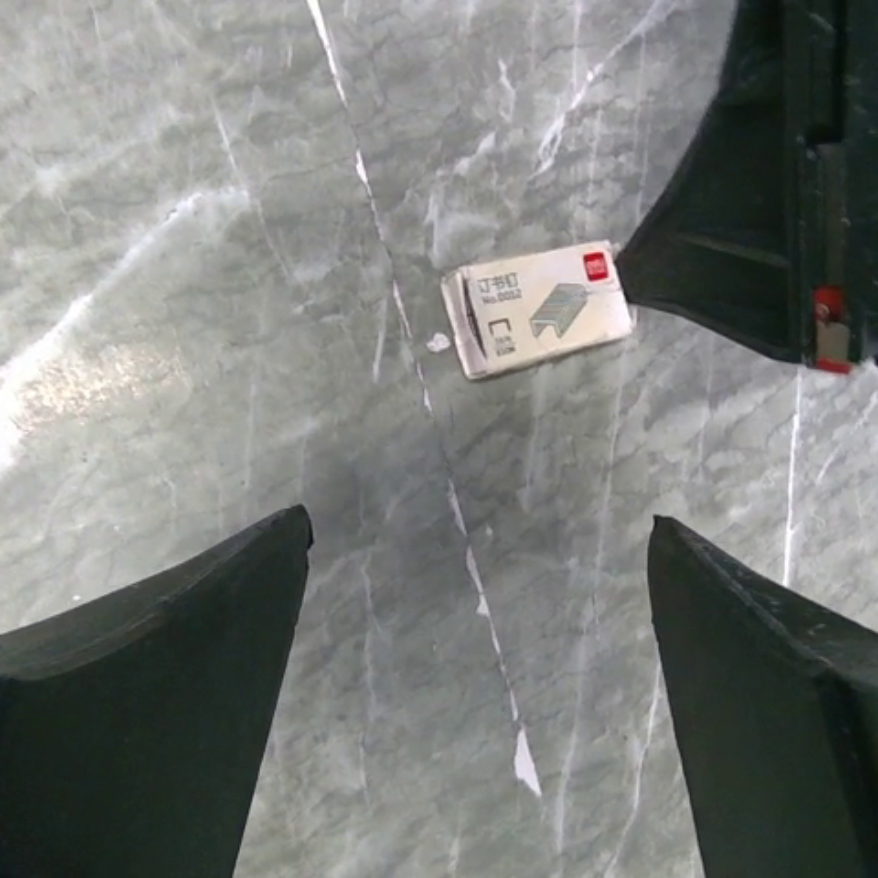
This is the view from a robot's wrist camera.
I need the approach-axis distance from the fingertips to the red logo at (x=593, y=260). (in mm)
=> 102
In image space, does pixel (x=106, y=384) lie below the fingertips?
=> no
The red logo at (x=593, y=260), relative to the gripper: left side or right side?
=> right
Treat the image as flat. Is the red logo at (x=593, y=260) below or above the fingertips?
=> above
